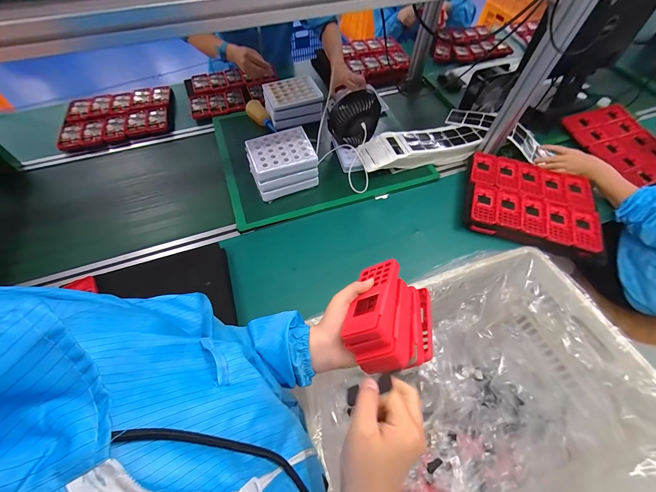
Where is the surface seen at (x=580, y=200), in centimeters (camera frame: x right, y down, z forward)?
(67.5, -12.1, 75.1)

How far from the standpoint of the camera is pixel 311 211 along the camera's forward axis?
0.770 m

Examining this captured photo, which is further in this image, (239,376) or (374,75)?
(374,75)

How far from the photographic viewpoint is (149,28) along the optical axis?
1.207 feet

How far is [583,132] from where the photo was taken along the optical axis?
0.929 meters

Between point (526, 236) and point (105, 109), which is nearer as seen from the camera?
point (526, 236)

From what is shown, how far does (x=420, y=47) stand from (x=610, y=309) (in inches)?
43.73

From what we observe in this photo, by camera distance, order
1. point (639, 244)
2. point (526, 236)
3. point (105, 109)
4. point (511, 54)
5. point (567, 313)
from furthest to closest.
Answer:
1. point (511, 54)
2. point (105, 109)
3. point (639, 244)
4. point (526, 236)
5. point (567, 313)

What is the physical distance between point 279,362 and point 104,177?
2.794 feet

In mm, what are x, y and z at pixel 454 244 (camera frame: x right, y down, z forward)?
(344, -3, 762)

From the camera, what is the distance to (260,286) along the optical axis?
0.740 m

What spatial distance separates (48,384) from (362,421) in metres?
0.232

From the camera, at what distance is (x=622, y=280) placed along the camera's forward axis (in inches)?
34.04

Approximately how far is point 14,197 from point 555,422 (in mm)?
1521

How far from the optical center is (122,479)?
0.366 feet

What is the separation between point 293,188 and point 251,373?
1.925ft

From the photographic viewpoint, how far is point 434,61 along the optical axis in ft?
3.905

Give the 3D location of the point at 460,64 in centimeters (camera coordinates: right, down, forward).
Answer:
(56.7, -77.2, 119.8)

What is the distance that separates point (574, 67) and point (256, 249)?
1144 millimetres

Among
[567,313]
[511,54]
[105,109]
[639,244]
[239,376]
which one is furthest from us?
[511,54]

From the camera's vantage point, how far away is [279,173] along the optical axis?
714mm

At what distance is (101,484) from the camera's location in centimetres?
11.0

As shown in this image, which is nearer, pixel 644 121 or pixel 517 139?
pixel 517 139
